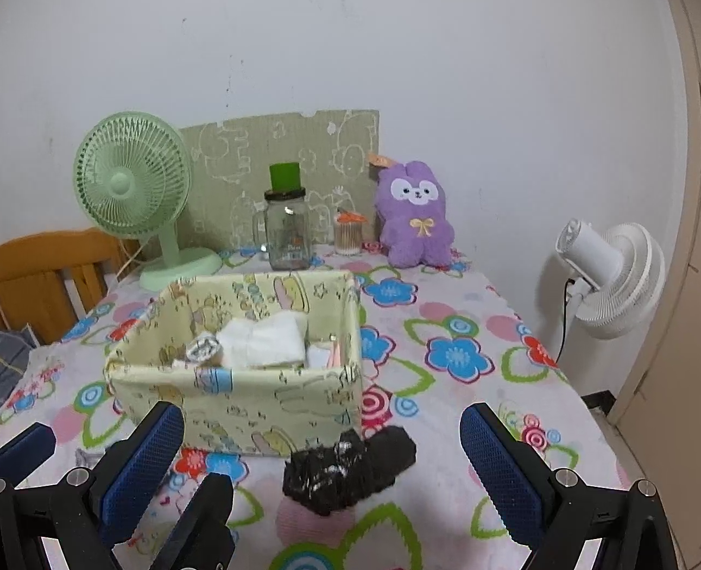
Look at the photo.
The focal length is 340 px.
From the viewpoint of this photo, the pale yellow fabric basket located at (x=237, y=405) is 20.9 cm away.
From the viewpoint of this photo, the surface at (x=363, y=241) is 70.9 cm away.
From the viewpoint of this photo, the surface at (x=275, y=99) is 57.8 cm away.
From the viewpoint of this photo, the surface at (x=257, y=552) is 16.5 cm away.
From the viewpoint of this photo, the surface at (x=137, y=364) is 23.4 cm away.
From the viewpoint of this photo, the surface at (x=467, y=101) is 60.0 cm away.
